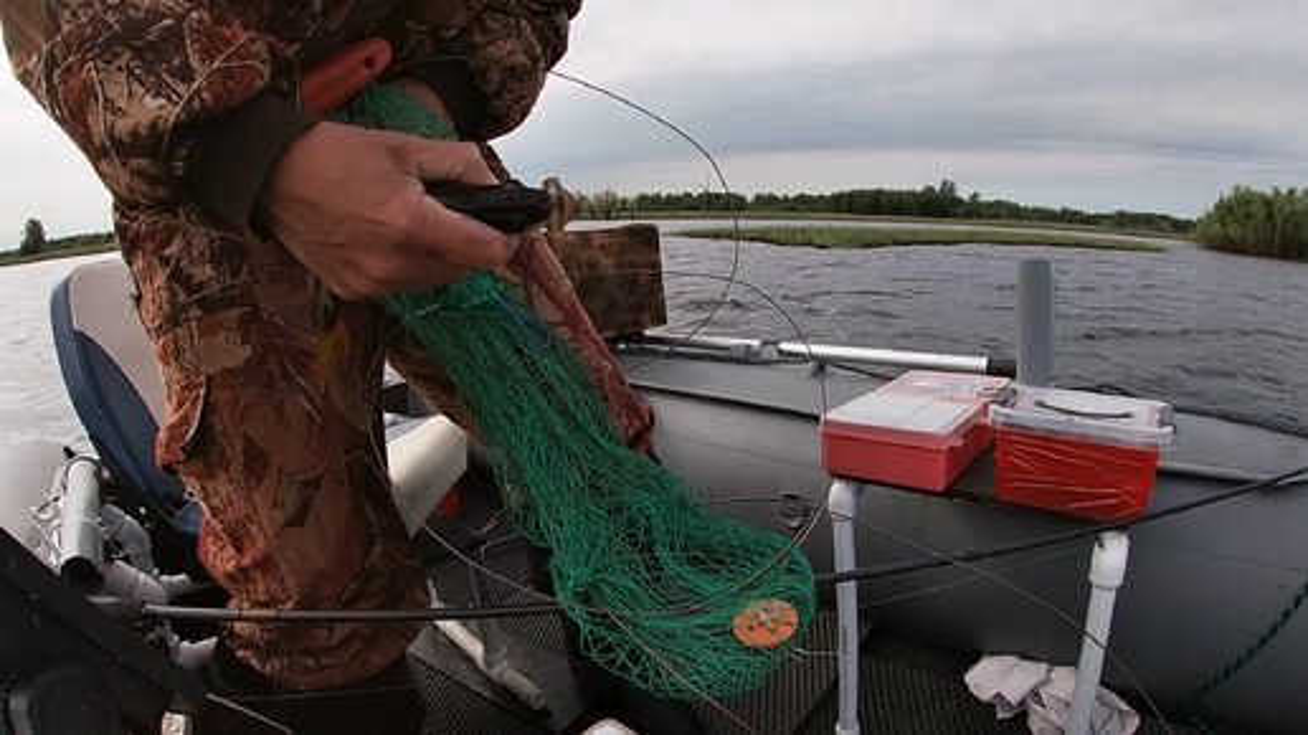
Do you think the white plastic tube located at <82, 525> or the camouflage trousers is closer to the camera?

Closer: the camouflage trousers

Check whether the width of the camouflage trousers is under 30 cm.

no

Estimate the red tackle box located at <911, 429>'s real width, not how big it looks in the image. Use cm.

It measures about 16 cm.

Quick one: is the white plastic tube located at <82, 525> under 14 cm wide?

yes

dist the camouflage trousers located at <313, 437> to the green fishing net located at <602, 492>? Use cm.

roughly 35 cm

how long is the thing, the orange plastic box located at <1078, 452>
Use cm.

23 cm end to end.

